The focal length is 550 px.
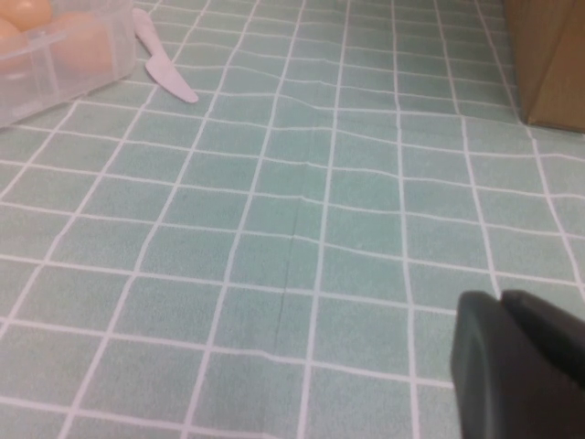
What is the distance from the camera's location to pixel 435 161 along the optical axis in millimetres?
379

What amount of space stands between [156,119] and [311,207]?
142 millimetres

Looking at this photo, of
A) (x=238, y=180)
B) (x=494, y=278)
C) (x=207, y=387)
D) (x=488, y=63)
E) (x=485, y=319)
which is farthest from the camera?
(x=488, y=63)

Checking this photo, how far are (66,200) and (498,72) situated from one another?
0.372 metres

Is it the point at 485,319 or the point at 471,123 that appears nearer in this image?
the point at 485,319

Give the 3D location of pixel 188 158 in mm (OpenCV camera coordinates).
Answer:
(-64, -44, 366)

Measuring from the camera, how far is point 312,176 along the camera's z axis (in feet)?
1.176

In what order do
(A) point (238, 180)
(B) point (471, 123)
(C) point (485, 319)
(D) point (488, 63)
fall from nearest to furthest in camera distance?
(C) point (485, 319) → (A) point (238, 180) → (B) point (471, 123) → (D) point (488, 63)

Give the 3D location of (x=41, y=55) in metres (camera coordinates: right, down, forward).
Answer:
(-0.159, -0.112, 0.365)

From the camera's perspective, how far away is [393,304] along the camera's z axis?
28.2cm

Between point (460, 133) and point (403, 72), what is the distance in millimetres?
96

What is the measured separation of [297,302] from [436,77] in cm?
28.3

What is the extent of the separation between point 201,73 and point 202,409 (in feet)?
0.987

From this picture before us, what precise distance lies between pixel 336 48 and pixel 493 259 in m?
0.274

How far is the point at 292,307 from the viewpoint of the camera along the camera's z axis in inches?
10.87

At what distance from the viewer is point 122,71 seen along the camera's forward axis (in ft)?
1.401

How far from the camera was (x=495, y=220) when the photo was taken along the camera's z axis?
13.23 inches

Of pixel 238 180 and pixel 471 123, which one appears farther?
pixel 471 123

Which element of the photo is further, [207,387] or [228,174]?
[228,174]

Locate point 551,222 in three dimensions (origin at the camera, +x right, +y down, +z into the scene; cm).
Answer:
(16.1, -0.2, 33.8)

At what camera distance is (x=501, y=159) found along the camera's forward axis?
0.386 metres

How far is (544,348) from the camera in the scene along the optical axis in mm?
93

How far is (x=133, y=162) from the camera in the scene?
35.9cm
